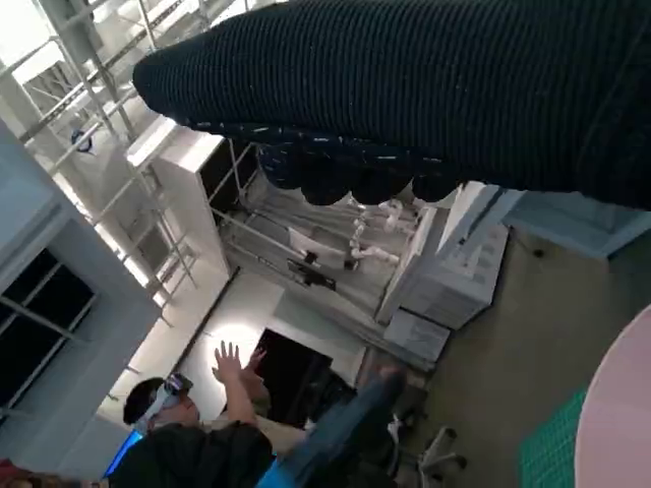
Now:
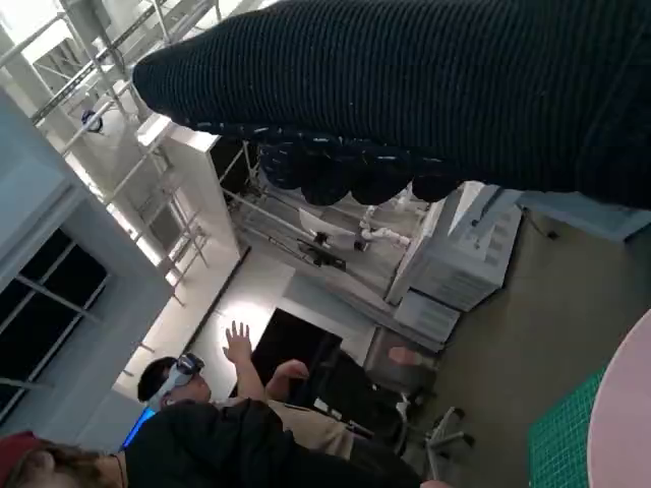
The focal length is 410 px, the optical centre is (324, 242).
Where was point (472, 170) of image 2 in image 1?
on the gripper
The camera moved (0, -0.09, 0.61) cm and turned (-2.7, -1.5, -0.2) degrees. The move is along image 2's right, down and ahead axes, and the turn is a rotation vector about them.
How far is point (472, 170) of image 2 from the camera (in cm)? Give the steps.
Match in image 1: it moves with the camera, so can't triangulate
Depth ≈ 7.4 cm
